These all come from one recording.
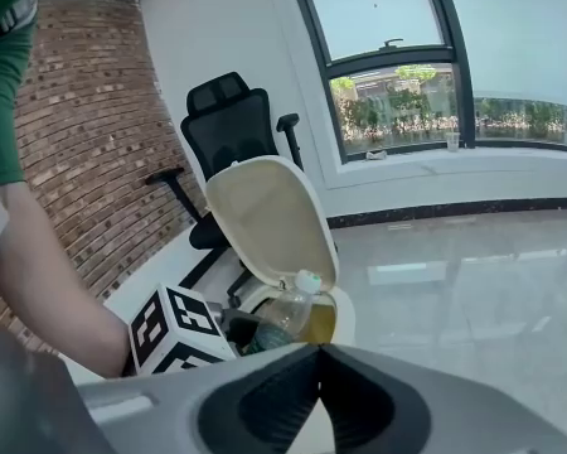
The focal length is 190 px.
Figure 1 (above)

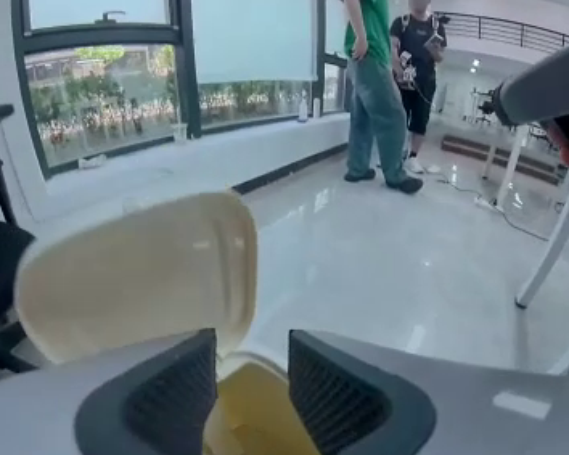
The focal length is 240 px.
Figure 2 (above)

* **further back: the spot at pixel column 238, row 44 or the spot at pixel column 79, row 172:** the spot at pixel column 238, row 44
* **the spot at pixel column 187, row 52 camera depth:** 46 inches
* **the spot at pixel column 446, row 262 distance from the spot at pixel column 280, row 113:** 72 inches
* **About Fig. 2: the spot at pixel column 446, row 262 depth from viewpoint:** 44 inches
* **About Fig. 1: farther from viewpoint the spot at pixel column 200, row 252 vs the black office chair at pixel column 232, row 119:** the spot at pixel column 200, row 252
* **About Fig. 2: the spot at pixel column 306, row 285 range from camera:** 38 inches
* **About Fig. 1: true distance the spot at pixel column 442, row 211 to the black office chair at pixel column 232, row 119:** 54 inches
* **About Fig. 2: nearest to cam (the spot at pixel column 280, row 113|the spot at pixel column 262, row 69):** the spot at pixel column 262, row 69
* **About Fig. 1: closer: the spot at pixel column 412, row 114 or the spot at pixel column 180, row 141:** the spot at pixel column 412, row 114
